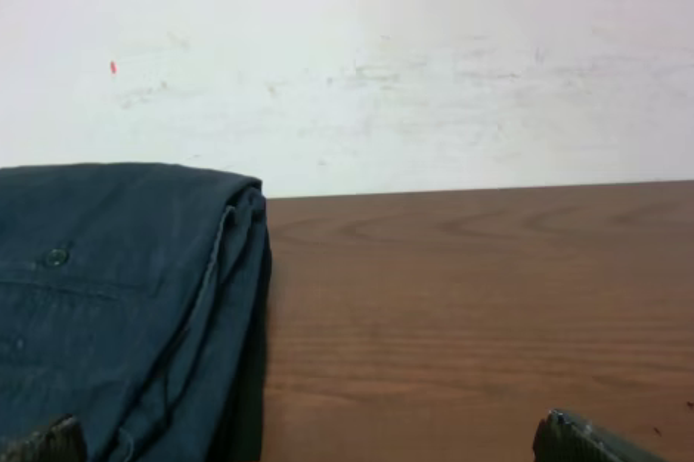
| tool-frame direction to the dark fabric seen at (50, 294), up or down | down |
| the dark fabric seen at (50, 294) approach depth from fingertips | 162 millimetres |
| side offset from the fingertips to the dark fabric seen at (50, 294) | 147 millimetres to the left |
